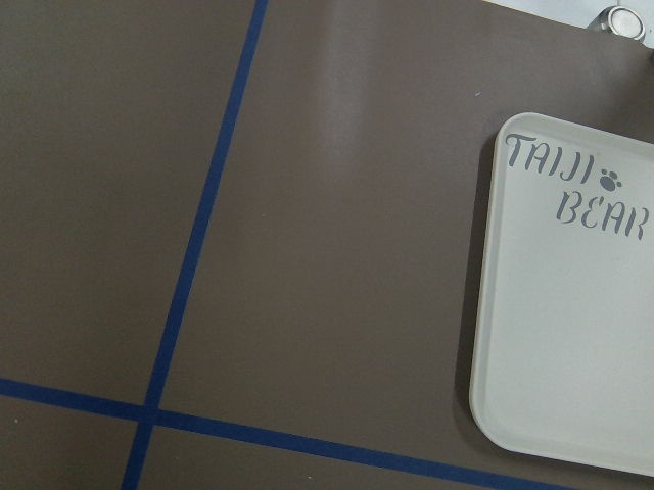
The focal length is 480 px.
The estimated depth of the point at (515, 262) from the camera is 371 mm.
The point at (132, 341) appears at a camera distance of 320 mm.
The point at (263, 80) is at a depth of 382 mm.
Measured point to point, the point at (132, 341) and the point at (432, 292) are 216 mm apart.
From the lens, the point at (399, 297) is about 353 mm away.
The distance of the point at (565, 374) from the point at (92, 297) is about 344 mm.
